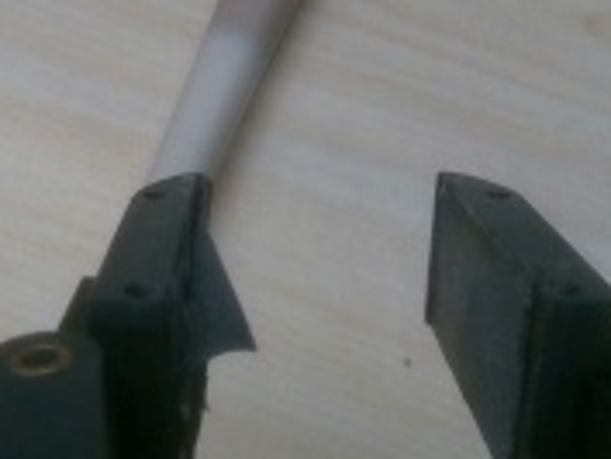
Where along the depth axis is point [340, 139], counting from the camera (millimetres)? about 180 millimeters
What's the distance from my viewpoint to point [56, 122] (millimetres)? about 184 millimeters
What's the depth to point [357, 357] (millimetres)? about 168 millimeters
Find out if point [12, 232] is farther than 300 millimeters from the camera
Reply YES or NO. NO
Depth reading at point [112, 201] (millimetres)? about 178 millimeters
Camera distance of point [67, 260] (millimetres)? about 175 millimeters
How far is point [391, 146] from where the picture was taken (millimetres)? about 179 millimeters
